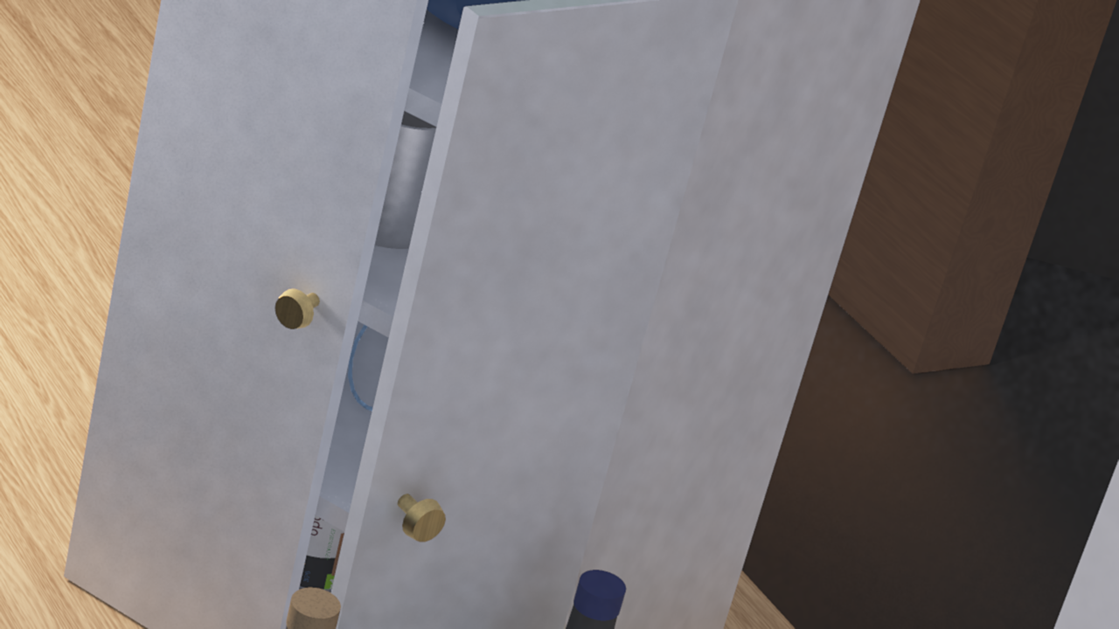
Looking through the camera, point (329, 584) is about 218 centimeters away.
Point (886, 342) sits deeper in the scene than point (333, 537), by 206 centimeters.
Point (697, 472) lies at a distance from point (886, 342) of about 223 centimeters.
